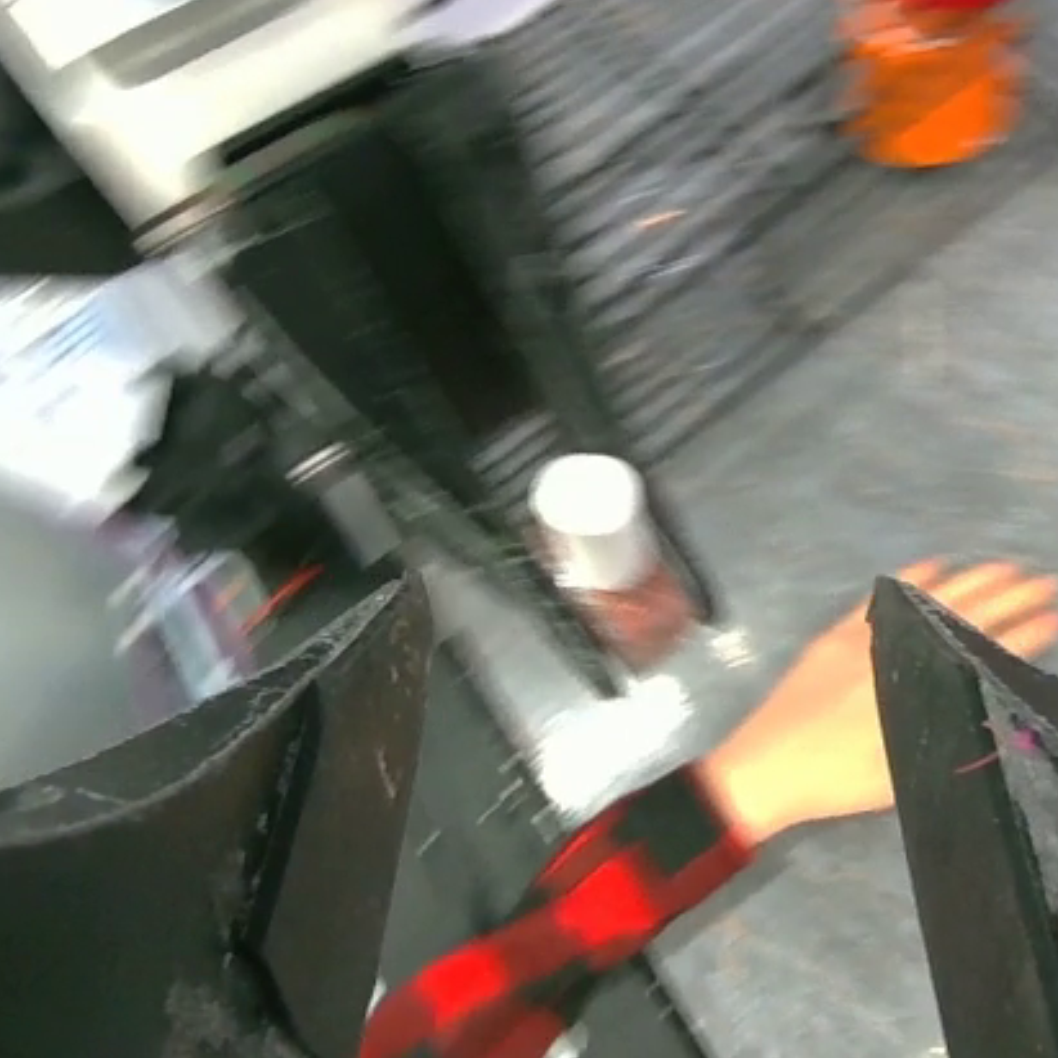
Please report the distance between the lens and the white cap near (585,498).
approximately 18.0 centimeters

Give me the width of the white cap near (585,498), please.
approximately 1.8 centimeters

